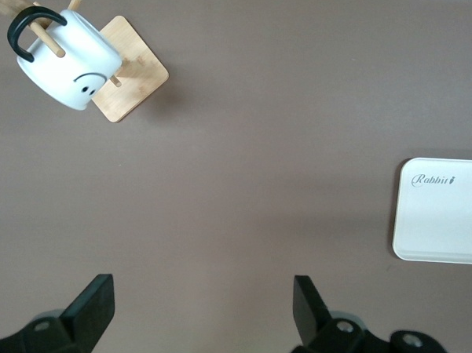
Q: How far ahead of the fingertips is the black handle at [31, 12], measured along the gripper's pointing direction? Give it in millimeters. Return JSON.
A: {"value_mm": 175}
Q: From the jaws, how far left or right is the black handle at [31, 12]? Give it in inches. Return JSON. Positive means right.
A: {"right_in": -7.6}
